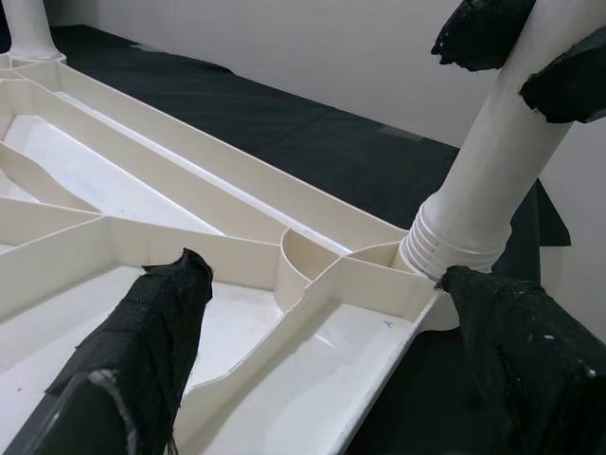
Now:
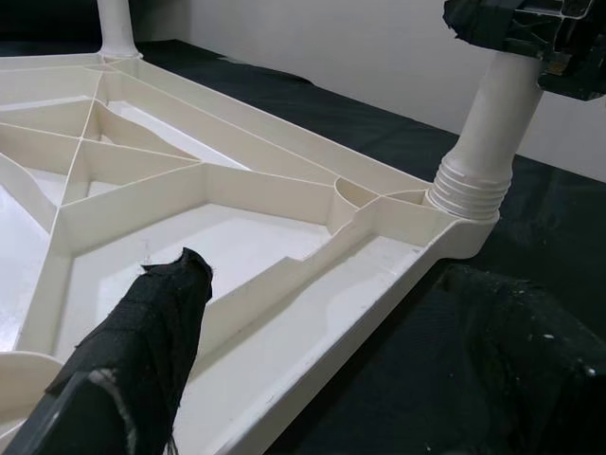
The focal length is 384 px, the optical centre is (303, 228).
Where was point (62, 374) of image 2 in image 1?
on the gripper
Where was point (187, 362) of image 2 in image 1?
on the gripper
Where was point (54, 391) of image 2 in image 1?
on the gripper
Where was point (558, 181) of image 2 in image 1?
hidden
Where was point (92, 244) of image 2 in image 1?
out of view
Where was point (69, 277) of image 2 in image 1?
out of view
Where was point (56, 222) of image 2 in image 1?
out of view
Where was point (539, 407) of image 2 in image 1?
on the gripper
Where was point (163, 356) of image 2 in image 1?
on the gripper
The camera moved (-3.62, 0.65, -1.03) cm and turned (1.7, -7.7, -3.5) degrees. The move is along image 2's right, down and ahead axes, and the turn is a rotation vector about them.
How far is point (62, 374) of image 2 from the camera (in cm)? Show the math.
Same point in image 1: it moves with the camera, so can't triangulate
Depth by eye: about 6.0 cm
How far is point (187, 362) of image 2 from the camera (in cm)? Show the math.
Same point in image 1: it moves with the camera, so can't triangulate
Depth by eye: about 8.6 cm
